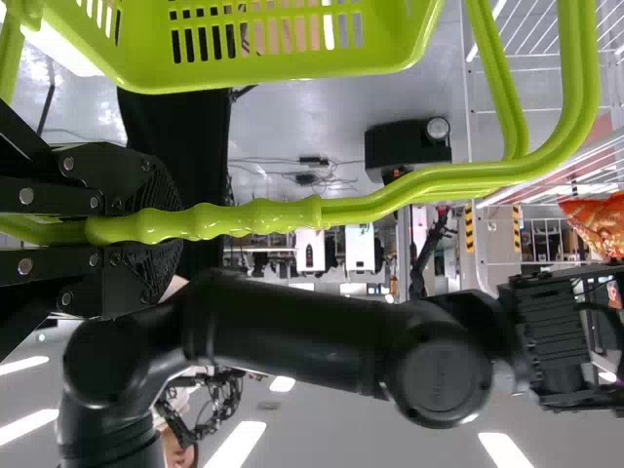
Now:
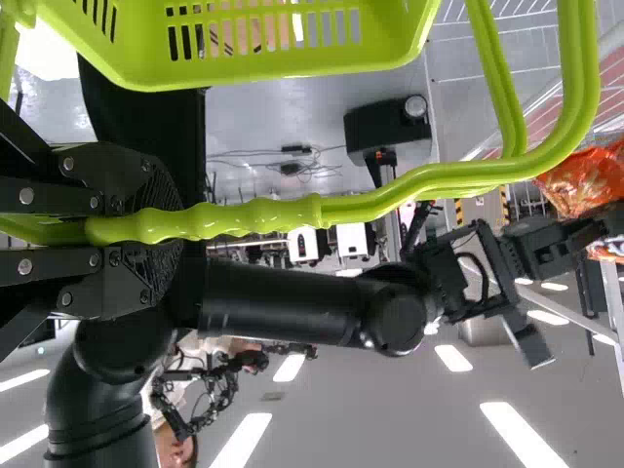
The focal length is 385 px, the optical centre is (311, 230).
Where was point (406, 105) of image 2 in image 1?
[428, 126]
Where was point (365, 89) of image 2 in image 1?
[388, 107]
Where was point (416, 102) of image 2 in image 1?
[439, 125]
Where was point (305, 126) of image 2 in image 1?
[325, 139]
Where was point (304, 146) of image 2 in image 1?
[322, 158]
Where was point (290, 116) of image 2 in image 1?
[311, 128]
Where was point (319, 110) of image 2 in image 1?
[340, 125]
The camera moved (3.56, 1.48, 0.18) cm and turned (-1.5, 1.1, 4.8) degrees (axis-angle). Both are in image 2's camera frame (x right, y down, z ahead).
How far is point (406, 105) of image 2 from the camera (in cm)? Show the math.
In image 1: (428, 126)
Lens distortion: small
Without the rotation = (428, 126) rotated by (1.5, -1.1, -4.8) degrees = (411, 107)
Parallax in x = 411 - 406 = 5 px, too small to triangulate
Estimated depth ≈ 246.6 cm
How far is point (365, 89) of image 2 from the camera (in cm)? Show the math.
In image 1: (388, 107)
Lens distortion: small
Without the rotation = (388, 107) rotated by (1.5, -1.1, -4.8) degrees = (370, 90)
Parallax in x = 370 - 365 = 5 px, too small to triangulate
Estimated depth ≈ 238.3 cm
